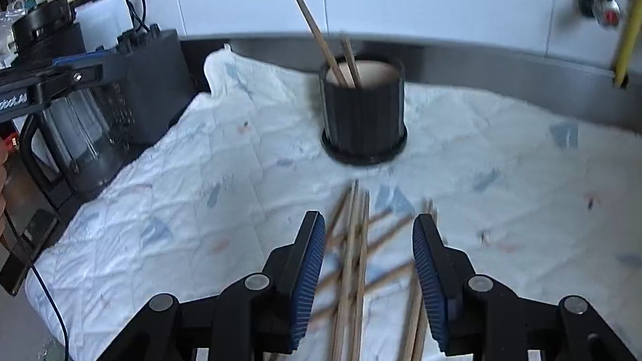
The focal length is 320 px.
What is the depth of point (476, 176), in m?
0.38
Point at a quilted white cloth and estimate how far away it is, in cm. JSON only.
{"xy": [556, 207], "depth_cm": 32.1}
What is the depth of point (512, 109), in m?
0.42
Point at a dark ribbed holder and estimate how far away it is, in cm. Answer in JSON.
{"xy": [363, 121], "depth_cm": 37.2}
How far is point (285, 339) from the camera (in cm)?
6.1
